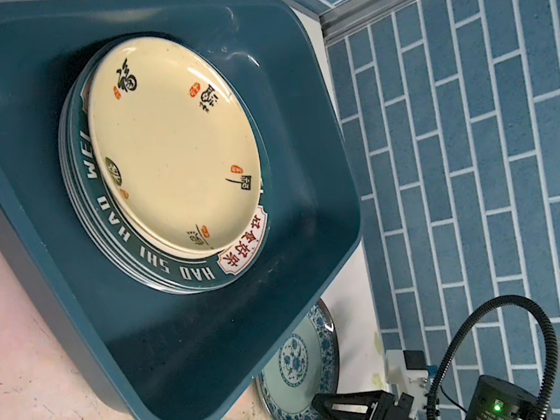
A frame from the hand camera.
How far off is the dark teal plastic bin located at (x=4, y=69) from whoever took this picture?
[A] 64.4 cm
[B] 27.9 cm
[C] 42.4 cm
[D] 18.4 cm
[B] 27.9 cm

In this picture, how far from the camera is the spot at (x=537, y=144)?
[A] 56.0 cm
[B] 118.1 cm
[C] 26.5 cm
[A] 56.0 cm

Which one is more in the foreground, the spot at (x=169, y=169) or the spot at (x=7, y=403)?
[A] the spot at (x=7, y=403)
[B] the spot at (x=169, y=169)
[A] the spot at (x=7, y=403)

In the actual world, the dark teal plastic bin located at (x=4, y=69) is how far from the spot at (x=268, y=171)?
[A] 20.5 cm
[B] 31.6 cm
[A] 20.5 cm

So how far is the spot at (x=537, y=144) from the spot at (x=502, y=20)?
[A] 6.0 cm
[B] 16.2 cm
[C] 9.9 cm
[B] 16.2 cm

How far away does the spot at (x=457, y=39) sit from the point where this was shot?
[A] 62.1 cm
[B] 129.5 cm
[A] 62.1 cm

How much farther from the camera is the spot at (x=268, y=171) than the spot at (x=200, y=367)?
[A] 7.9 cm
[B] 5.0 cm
[A] 7.9 cm

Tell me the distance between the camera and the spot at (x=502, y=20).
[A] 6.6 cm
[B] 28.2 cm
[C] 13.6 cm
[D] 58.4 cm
[D] 58.4 cm

